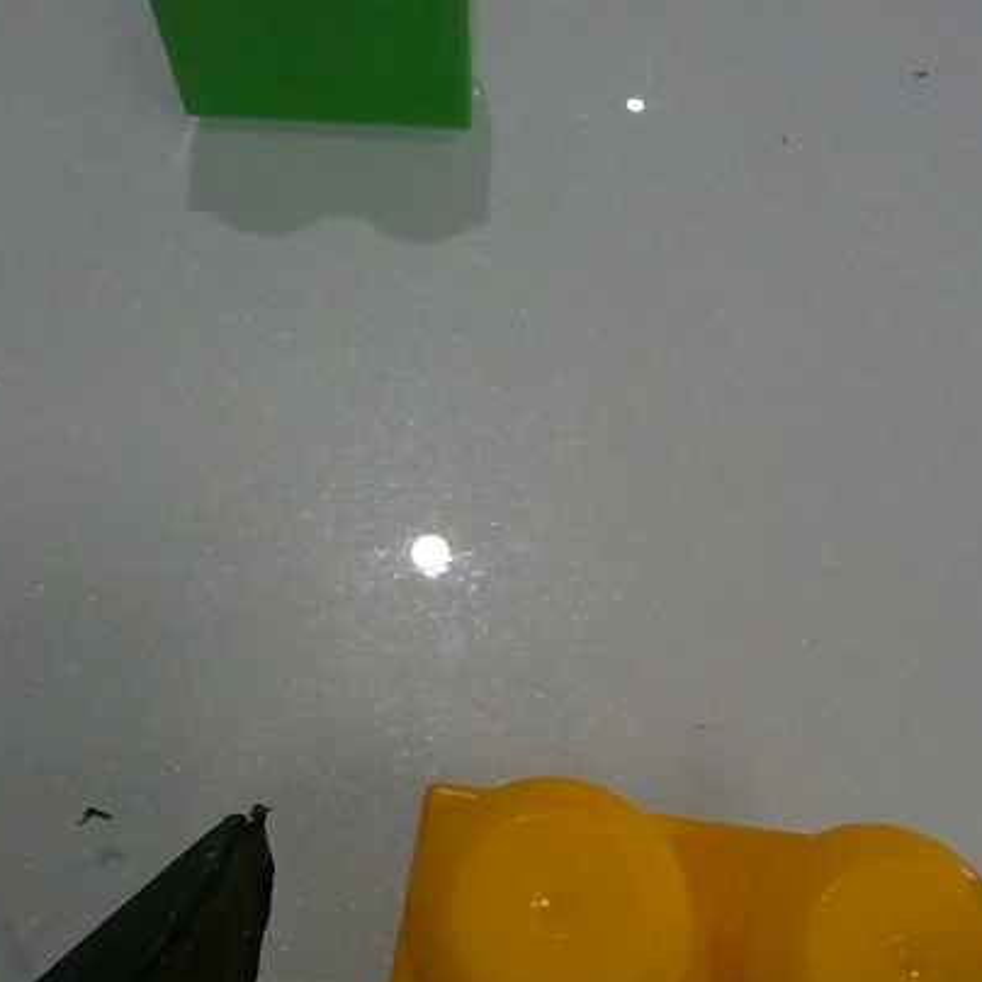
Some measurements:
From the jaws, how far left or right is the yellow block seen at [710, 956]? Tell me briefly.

About 7 mm right, I think.

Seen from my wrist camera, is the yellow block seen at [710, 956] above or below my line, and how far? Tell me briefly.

Roughly 7 mm down.

